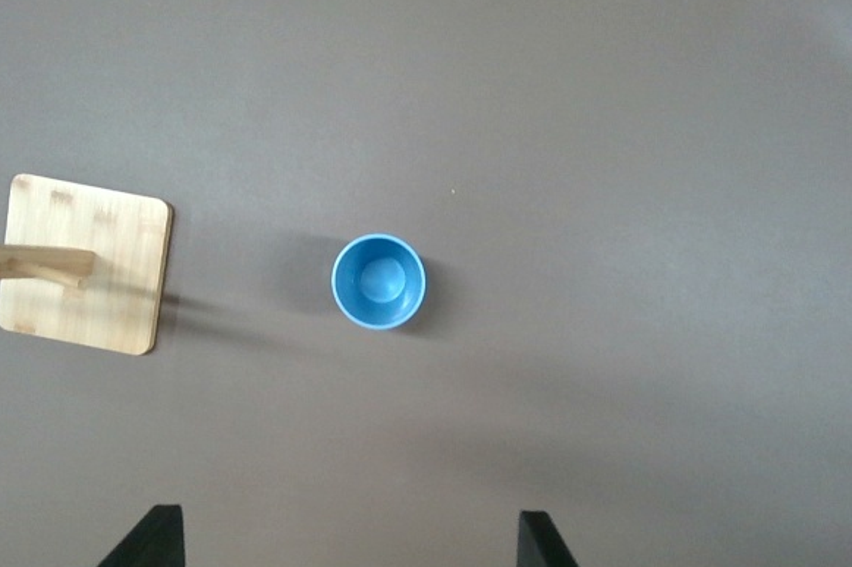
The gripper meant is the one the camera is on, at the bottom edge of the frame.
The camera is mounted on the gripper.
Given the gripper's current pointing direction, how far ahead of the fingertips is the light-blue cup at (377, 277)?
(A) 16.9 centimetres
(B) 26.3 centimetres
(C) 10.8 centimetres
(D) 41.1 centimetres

D

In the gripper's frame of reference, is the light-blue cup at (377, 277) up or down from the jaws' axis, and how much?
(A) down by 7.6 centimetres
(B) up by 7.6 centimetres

B

